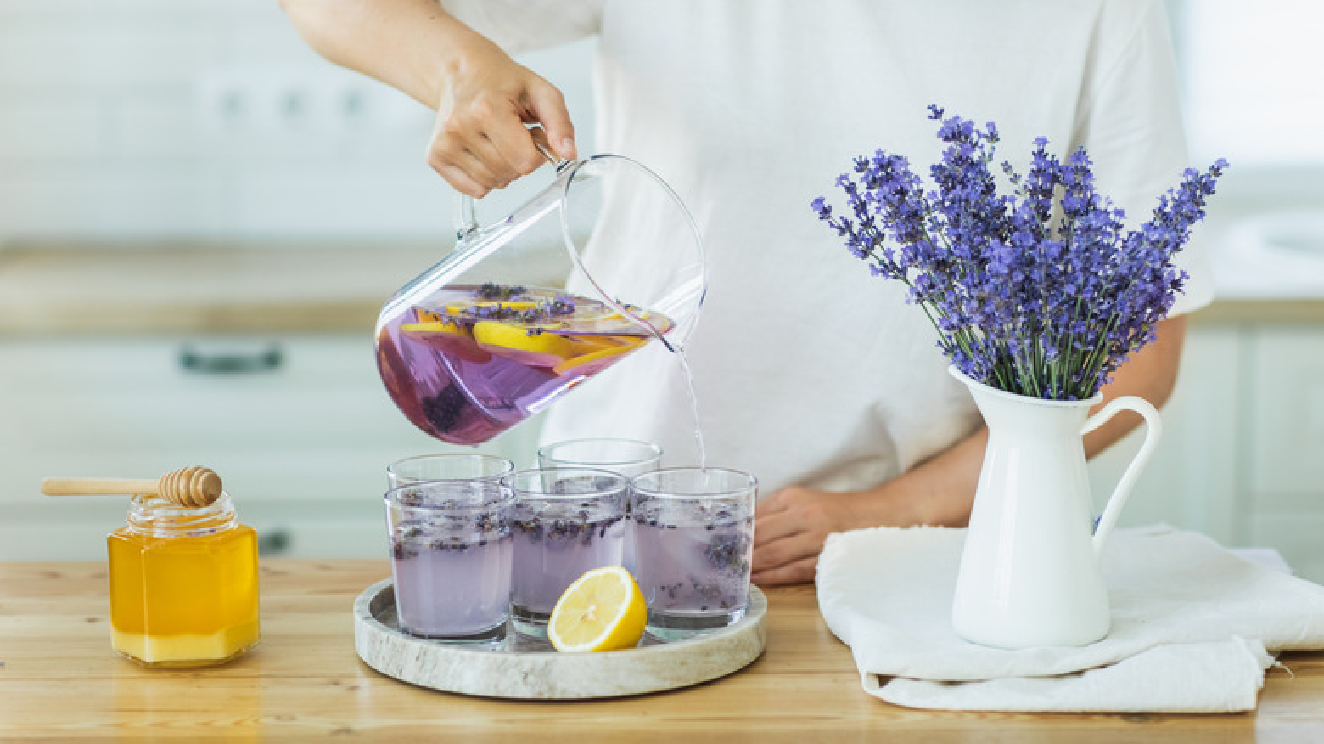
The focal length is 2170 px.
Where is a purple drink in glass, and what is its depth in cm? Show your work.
Position in the image: (496, 355)
Edge pixels: (384, 376), (669, 321)
Size in pixels = √((669 − 384)² + (376 − 321)²) = 290 px
Real size ≈ 19.2 cm
Depth = focal length × real size / size in pixels = 2170 × 19.2 / 290 = 143.7 cm
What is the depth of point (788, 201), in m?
1.83
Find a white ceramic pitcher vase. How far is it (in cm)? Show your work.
Position in the image: (1039, 524)
Edge pixels: (1022, 646), (1056, 401)
Size in pixels = √((1056 − 1022)² + (646 − 401)²) = 247 px
Real size ≈ 16.1 cm
Depth = focal length × real size / size in pixels = 2170 × 16.1 / 247 = 141.4 cm
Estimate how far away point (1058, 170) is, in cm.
136.8
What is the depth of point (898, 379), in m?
1.86
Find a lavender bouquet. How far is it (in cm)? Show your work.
Position in the image: (1021, 259)
Edge pixels: (813, 201), (1170, 306)
Size in pixels = √((1170 − 813)² + (306 − 201)²) = 372 px
Real size ≈ 23.4 cm
Depth = focal length × real size / size in pixels = 2170 × 23.4 / 372 = 136.5 cm
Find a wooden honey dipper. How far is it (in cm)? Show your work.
Position in the image: (163, 486)
Edge pixels: (41, 486), (219, 486)
Size in pixels = 219 − 41 = 178 px
Real size ≈ 11.8 cm
Depth = focal length × real size / size in pixels = 2170 × 11.8 / 178 = 143.9 cm
